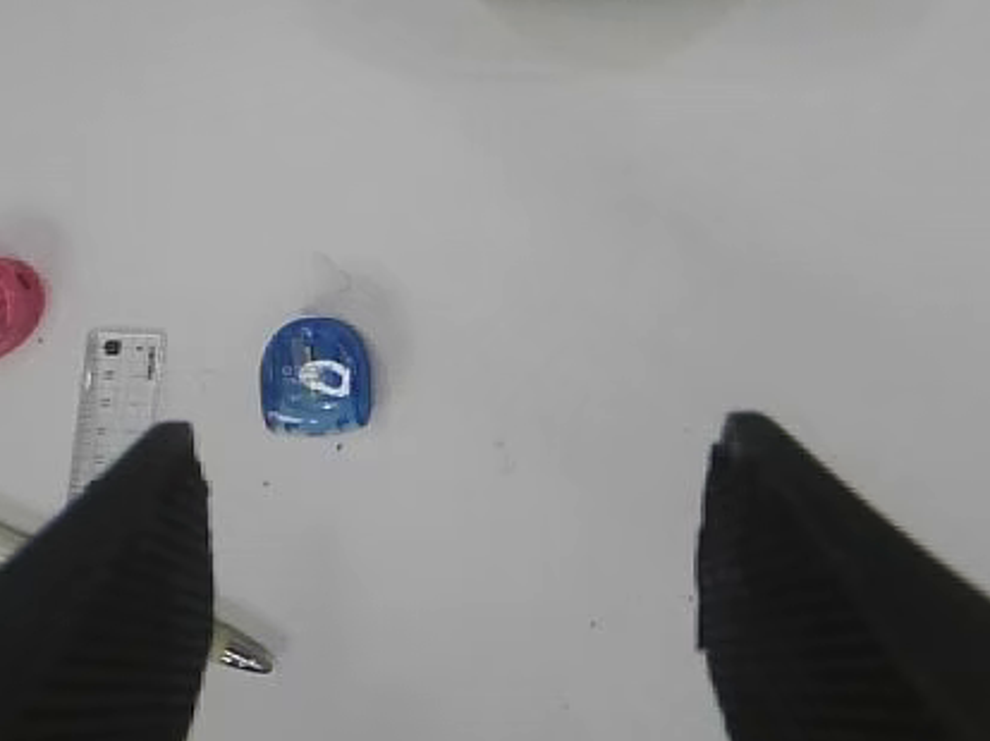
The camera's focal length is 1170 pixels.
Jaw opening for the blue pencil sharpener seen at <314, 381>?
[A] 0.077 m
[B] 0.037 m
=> B
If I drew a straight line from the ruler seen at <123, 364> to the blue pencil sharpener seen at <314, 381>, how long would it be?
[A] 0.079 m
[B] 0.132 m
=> A
